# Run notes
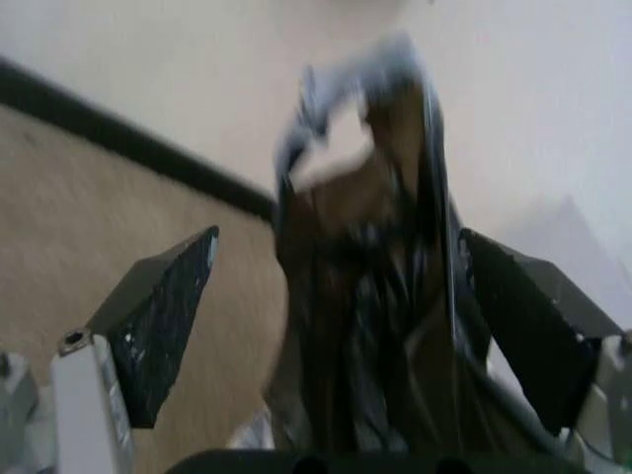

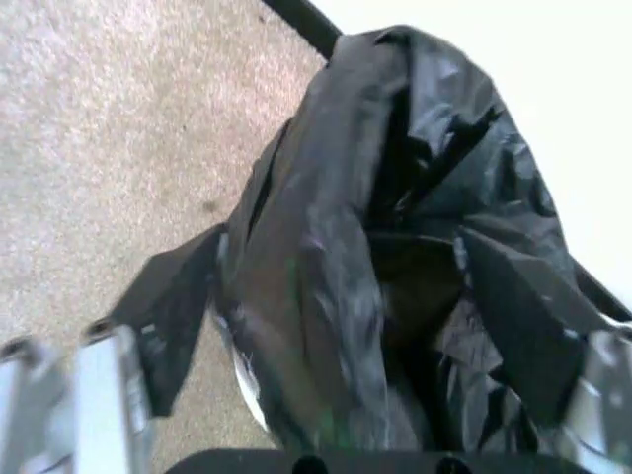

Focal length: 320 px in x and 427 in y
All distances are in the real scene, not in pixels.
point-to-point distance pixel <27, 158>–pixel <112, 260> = 4.7 inches
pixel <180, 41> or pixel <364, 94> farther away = Pixel <180, 41>
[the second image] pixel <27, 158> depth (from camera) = 13.4 inches
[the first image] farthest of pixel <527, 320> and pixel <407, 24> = Pixel <407, 24>
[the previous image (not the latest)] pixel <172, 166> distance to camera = 20.9 inches
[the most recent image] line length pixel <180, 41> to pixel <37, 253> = 11.0 inches
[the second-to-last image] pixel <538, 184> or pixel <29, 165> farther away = Pixel <538, 184>
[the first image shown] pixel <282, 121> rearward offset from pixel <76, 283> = 6.2 inches
